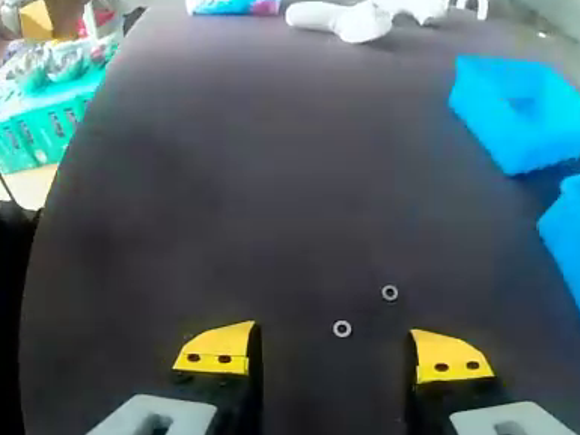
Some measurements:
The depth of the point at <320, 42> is 342 millimeters.
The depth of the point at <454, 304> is 174 millimeters.
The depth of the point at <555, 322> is 159 millimeters.
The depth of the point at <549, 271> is 181 millimeters.
